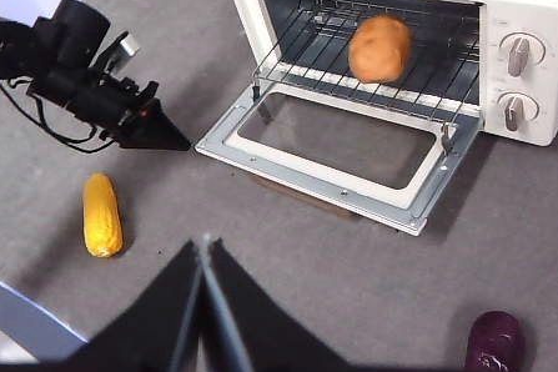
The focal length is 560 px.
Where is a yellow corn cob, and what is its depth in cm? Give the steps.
Location: (101, 216)
Opposite edges: (84, 215), (118, 214)
Apparent size = √((118 − 84)² + (215 − 214)²) = 34 px
Real size ≈ 4.2 cm
Distance = focal length × real size / apparent size = 560 × 4.2 / 34 = 69.2 cm
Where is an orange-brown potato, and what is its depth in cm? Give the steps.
Location: (378, 54)
Opposite edges: (380, 15), (380, 81)
Apparent size = 81 − 15 = 66 px
Real size ≈ 7.1 cm
Distance = focal length × real size / apparent size = 560 × 7.1 / 66 = 60.2 cm
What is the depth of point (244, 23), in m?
0.724
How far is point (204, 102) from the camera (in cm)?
83.2
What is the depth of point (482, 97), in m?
0.573
